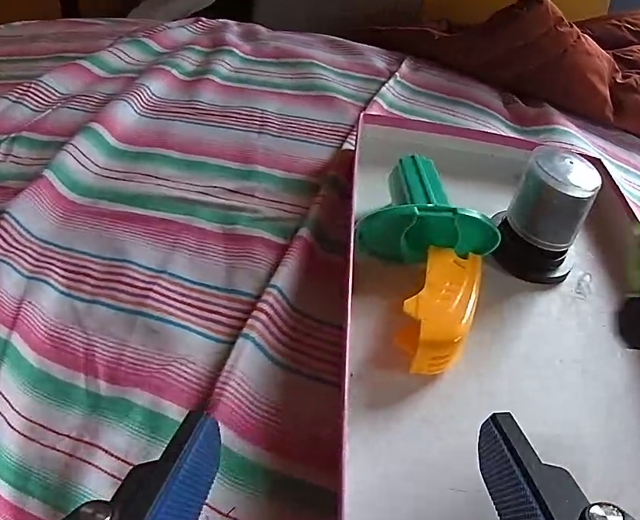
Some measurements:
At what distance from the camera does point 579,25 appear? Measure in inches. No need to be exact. approx. 25 inches
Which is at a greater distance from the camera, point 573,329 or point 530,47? point 530,47
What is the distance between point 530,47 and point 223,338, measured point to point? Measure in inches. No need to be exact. approx. 16 inches
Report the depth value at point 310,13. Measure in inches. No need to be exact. approx. 38 inches
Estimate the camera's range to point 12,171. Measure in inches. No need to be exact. approx. 12 inches
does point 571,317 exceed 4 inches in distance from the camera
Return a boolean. true
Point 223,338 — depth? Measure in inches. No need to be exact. approx. 9 inches
